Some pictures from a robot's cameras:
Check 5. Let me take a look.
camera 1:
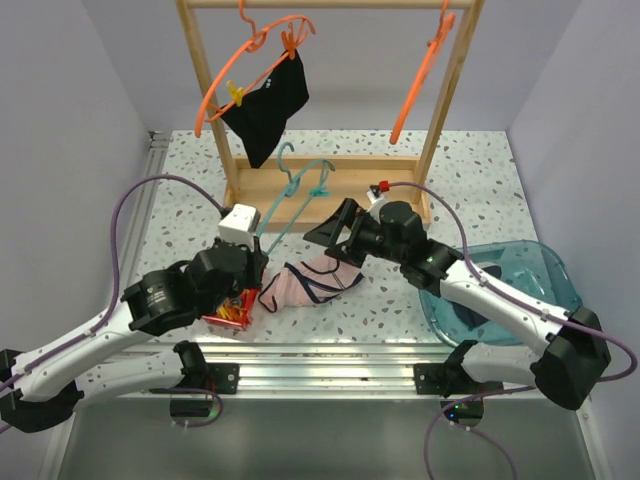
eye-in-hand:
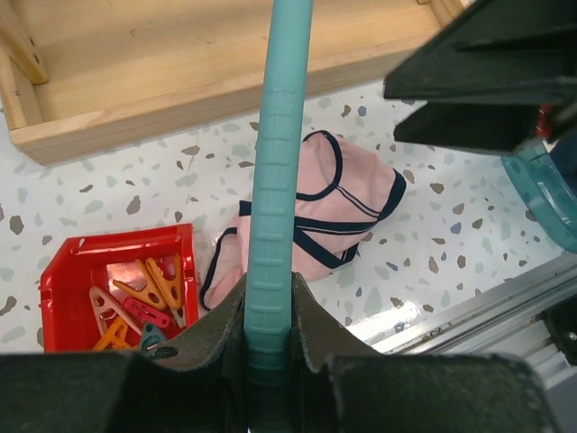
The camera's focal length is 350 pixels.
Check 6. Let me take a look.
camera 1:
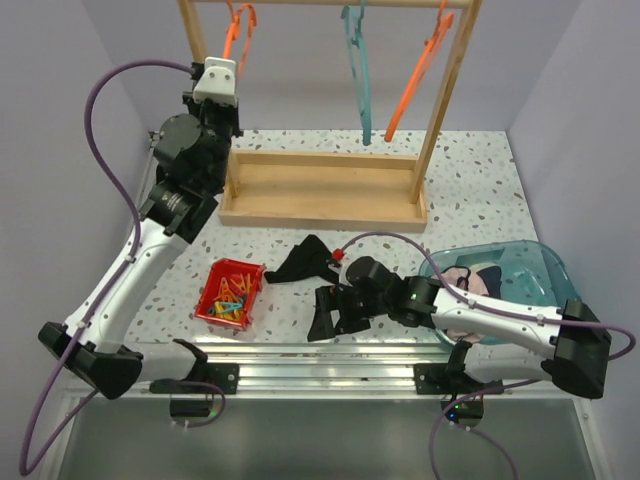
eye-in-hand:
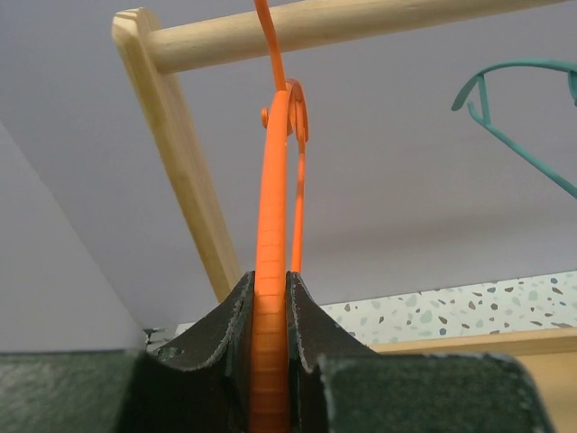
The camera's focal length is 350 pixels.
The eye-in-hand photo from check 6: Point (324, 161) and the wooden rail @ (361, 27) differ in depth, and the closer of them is the wooden rail @ (361, 27).
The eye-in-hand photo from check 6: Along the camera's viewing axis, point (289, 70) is 47.1 centimeters out.
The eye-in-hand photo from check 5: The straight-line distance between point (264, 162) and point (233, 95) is 33.2 centimeters.
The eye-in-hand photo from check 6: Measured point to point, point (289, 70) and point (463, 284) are 54.6 centimeters apart.
